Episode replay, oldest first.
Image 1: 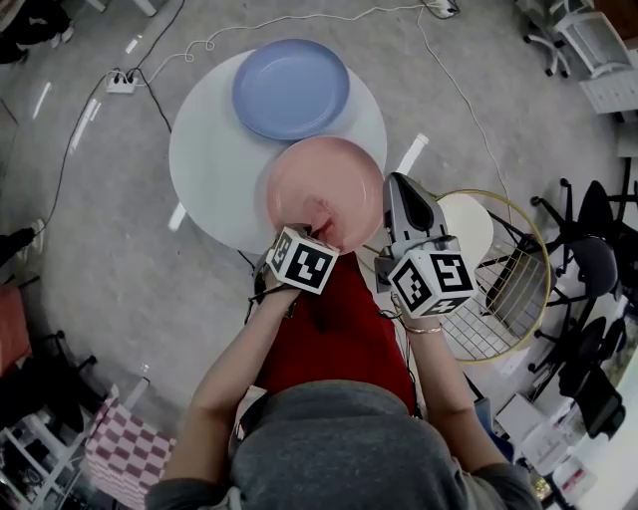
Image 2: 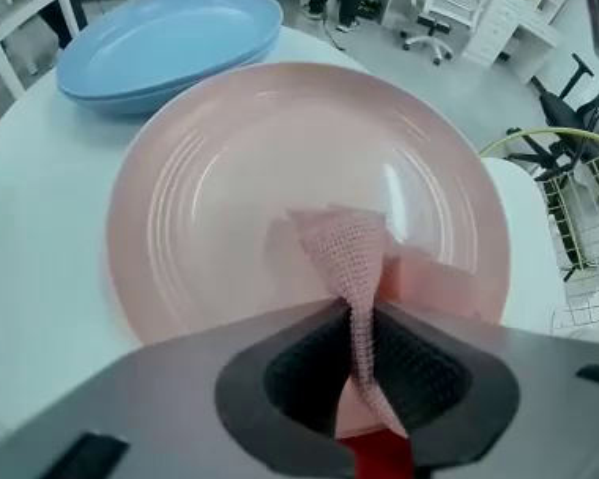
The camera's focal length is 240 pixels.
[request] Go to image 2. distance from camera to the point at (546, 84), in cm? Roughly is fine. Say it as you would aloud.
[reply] One hundred forty-three centimetres
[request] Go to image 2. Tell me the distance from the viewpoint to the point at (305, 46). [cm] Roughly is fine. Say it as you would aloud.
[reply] Twenty-four centimetres
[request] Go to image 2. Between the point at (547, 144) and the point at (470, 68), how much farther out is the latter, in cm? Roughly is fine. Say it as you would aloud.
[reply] Twenty-five centimetres
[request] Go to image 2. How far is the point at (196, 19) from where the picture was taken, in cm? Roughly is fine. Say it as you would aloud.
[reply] Twenty-one centimetres
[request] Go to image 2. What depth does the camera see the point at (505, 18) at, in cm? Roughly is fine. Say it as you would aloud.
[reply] Ninety-eight centimetres
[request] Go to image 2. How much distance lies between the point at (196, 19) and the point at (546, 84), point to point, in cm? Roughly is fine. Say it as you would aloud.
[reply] Three hundred fifty-two centimetres
